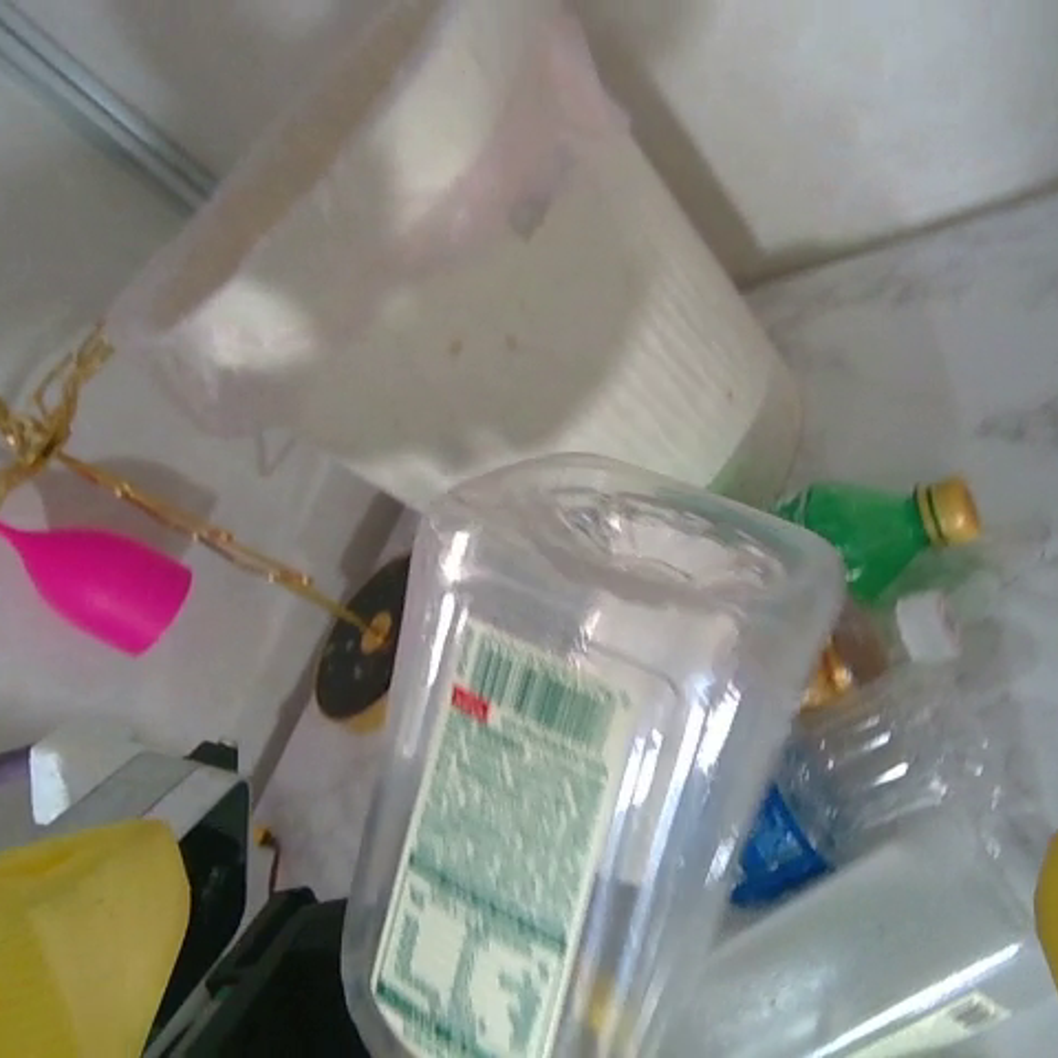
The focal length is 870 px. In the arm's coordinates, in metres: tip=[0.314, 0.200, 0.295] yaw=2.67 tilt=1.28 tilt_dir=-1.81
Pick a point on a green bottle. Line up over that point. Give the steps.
Green bottle: pixel (878, 530)
Going straight down, the gripper lands: below the picture
Error right in the picture ≈ -0.025 m
Error up in the picture ≈ 0.242 m
Picture right, in the arm's axes = (cos(yaw), sin(yaw)) = (cos(2.67), sin(2.67)) = (-0.891, 0.454)
Picture up, in the arm's axes = (-sin(yaw), cos(yaw)) = (-0.454, -0.891)
Move = error right · picture right + error up · picture up = -0.025 · (-0.891, 0.454) + 0.242 · (-0.454, -0.891) = (-0.088, -0.227) m
New position = tip + move = (0.314, 0.200) + (-0.088, -0.227) = (0.226, -0.027) m
Length of the move = √((-0.088)² + (-0.227)²) = 0.243 m
Lined up before moving (within 0.02 m)? 0.243 ≥ 0.02, so no
